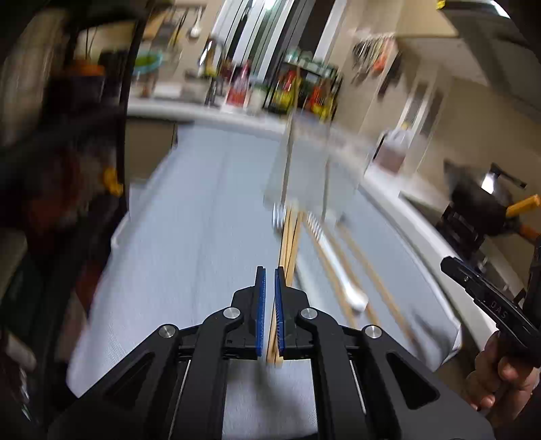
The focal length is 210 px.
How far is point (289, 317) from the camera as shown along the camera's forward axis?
0.254 feet

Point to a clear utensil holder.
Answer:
(304, 162)

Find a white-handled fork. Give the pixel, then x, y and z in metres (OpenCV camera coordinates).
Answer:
[337,264], at (0.091, 0.060, 0.267)

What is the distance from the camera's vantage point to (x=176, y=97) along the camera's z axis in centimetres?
97.7

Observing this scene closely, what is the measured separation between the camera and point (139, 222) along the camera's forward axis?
8.56 inches

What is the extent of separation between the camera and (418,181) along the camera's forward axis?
2.930 ft

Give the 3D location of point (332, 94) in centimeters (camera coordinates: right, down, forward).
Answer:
(39.2, -79.3, 110.1)

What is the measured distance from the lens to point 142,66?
2.306 feet

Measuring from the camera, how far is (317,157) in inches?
11.57

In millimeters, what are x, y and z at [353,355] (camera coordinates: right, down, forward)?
(31, 51, 61)

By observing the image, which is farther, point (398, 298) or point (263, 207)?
point (263, 207)

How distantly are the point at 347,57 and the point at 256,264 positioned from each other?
56.38 inches

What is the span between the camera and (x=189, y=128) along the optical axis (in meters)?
0.626

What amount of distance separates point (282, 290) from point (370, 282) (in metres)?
0.219

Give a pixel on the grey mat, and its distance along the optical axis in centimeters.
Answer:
(189, 237), 22.7 centimeters

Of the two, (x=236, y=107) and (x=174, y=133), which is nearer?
(x=174, y=133)

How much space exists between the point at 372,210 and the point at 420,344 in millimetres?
351

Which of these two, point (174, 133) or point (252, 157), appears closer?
point (252, 157)

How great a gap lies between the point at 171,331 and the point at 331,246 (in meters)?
0.272

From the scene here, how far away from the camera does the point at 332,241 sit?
31.4 centimetres
